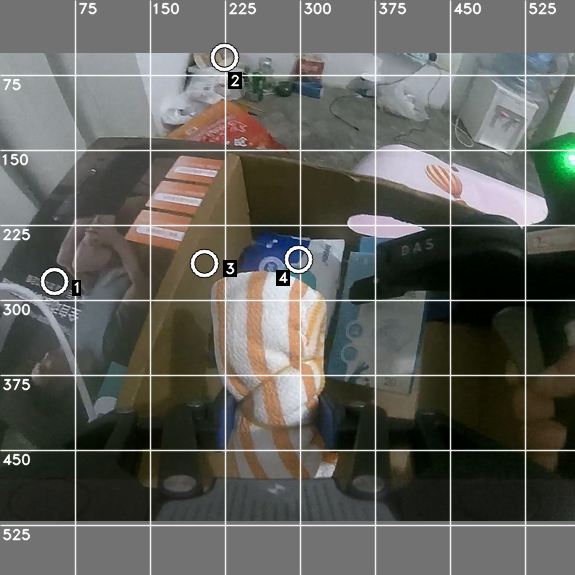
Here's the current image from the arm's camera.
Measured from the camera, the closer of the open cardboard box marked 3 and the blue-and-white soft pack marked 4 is the open cardboard box.
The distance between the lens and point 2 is 121 cm.
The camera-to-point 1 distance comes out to 36 cm.
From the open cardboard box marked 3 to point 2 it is 149 cm.
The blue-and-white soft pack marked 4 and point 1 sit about 35 cm from each other.
